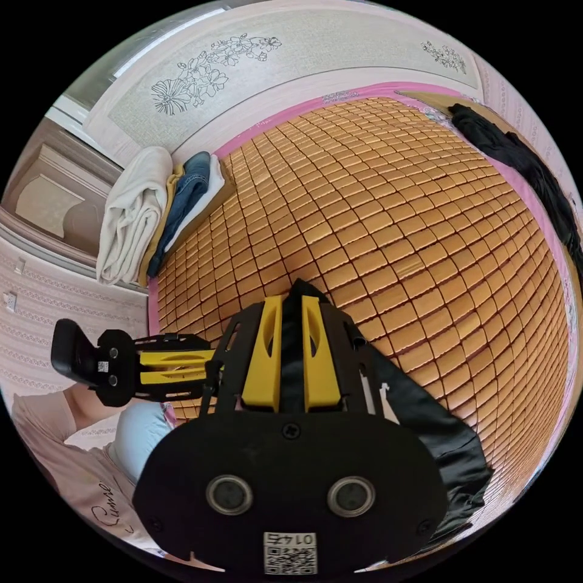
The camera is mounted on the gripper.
Q1. At what distance from the camera does pixel <301, 170> appear (cm)?
A1. 23.4 cm

Q2. Distance of pixel <293, 296> relative to pixel <286, 259> (cm)?
A2. 5.1 cm

Q3. distance from camera to pixel <344, 210> (cm)?
A3. 19.3 cm

Q4. Which is the closer of the two, pixel <161, 260> or pixel <293, 296>?
A4. pixel <293, 296>

Q5. Please verify whether the lens is less than 30 cm from pixel <331, 207>. Yes or no?
A5. yes

Q6. Depth of pixel <427, 184> from the viewer (cm)?
A6. 15.7 cm

